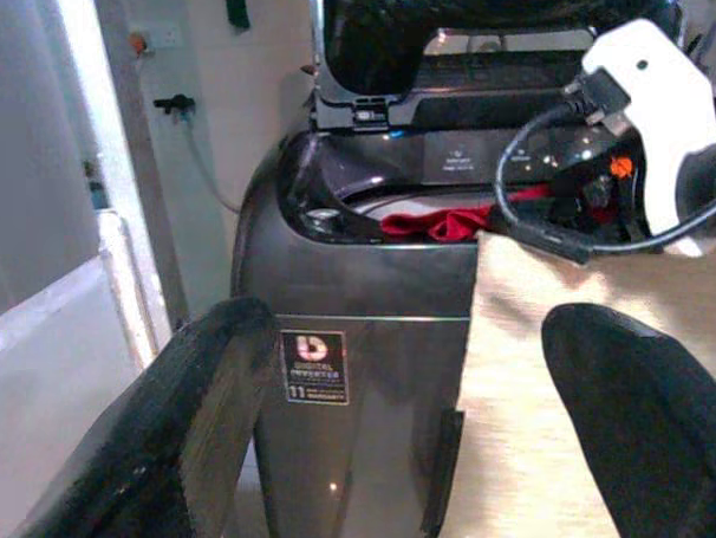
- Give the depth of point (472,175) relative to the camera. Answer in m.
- 0.658 metres
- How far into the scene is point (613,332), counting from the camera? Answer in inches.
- 3.1 inches
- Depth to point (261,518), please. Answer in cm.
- 41.2 centimetres
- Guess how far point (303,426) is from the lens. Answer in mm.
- 356 millimetres
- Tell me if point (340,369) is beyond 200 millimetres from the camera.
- Yes
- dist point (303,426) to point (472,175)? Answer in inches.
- 17.2 inches
